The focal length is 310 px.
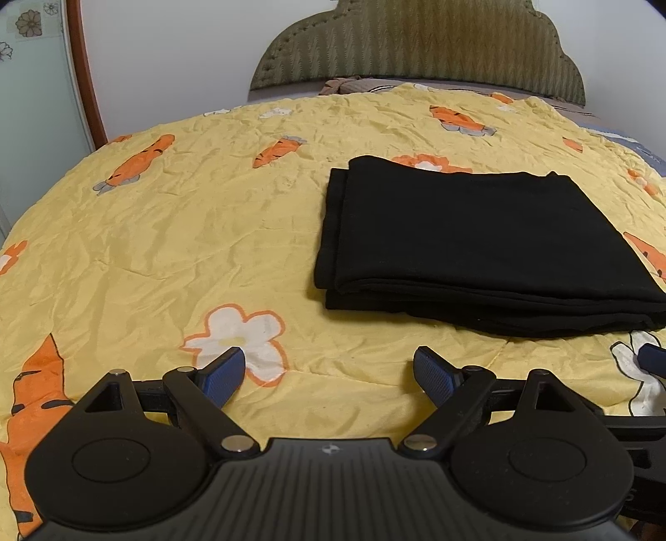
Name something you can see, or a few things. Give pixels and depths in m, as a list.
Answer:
- yellow carrot-print bedspread [187, 233]: 0.256 m
- padded olive headboard [416, 46]: 1.076 m

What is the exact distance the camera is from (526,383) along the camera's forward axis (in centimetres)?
8.5

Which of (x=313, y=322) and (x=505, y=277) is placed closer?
(x=505, y=277)

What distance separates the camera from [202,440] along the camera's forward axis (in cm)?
6.4

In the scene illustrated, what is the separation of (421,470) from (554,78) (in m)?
2.151

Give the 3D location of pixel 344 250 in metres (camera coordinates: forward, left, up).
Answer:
(0.179, -0.008, 0.015)

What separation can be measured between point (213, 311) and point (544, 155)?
0.500 meters

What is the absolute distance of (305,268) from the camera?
21.8 centimetres

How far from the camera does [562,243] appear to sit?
0.603 feet

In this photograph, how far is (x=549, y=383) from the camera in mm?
81

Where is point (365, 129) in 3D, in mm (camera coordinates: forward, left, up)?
(436, -53, 224)

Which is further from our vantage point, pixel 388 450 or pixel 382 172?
pixel 382 172

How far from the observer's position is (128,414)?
0.203ft

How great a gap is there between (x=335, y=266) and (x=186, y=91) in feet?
4.354

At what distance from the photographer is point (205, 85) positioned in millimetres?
1067

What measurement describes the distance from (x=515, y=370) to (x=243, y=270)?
0.620 ft

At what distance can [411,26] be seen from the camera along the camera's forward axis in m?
1.006

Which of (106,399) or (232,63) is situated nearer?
(106,399)
